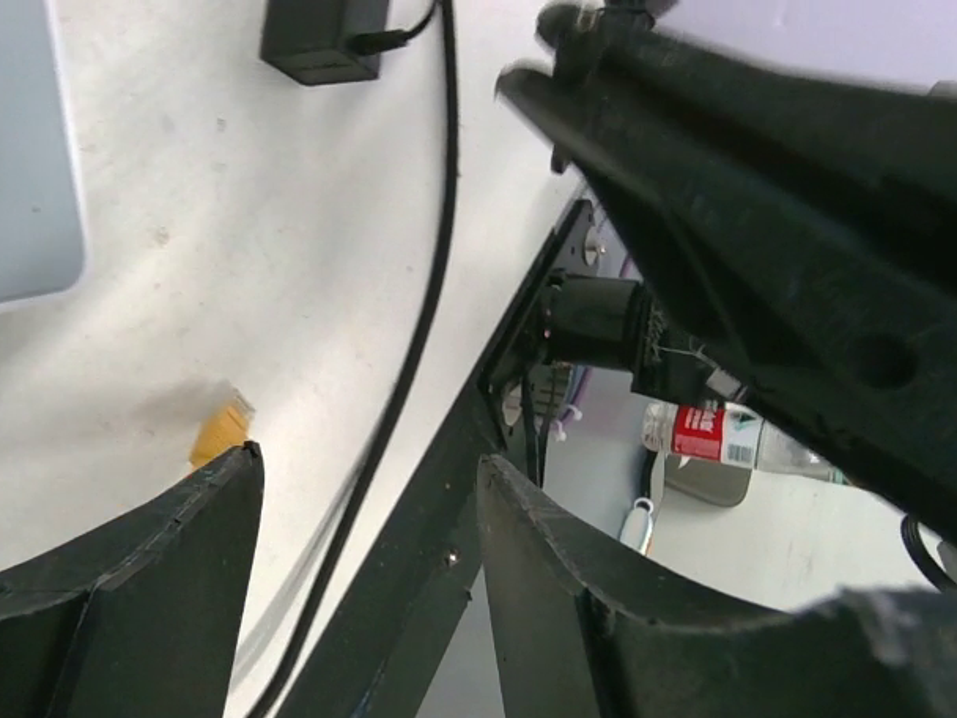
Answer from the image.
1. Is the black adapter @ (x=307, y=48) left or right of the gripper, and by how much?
left: 24 mm
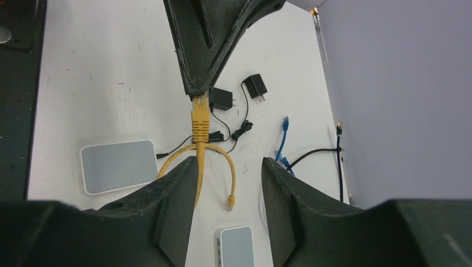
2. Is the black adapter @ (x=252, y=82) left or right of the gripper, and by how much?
right: 46 mm
